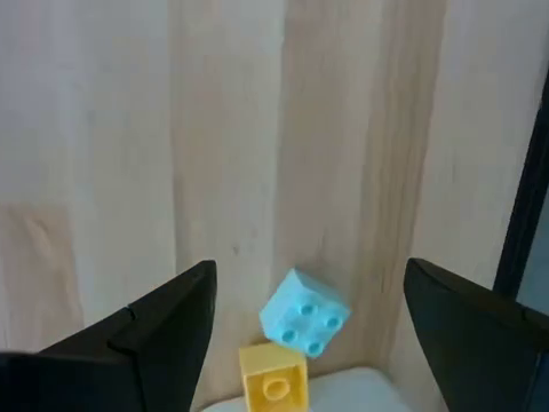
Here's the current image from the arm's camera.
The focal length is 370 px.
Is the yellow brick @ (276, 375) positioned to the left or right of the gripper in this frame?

left

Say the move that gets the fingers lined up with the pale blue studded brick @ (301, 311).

left 0.0 centimetres / down 5.1 centimetres

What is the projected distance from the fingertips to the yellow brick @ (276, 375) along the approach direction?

about 5.0 centimetres

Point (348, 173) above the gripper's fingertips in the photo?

yes

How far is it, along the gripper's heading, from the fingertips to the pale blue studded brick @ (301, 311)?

about 5.3 centimetres

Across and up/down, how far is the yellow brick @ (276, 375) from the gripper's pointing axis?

left 1.2 centimetres / down 8.7 centimetres

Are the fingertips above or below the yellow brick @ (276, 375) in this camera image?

above

